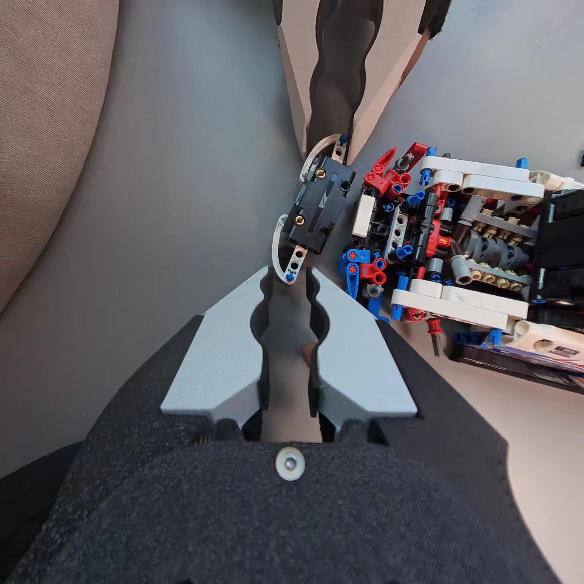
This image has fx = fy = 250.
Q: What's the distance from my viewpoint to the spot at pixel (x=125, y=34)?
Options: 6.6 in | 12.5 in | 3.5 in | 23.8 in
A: 6.6 in
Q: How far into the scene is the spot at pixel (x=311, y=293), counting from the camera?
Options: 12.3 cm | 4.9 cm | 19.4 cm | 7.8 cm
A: 12.3 cm
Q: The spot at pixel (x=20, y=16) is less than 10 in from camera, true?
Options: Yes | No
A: Yes
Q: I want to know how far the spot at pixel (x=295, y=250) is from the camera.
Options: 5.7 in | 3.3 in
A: 5.7 in
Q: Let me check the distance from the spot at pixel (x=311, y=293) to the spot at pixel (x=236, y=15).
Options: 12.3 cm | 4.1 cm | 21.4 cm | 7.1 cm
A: 21.4 cm
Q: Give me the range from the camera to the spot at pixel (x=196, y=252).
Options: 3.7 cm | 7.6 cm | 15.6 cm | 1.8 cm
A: 15.6 cm
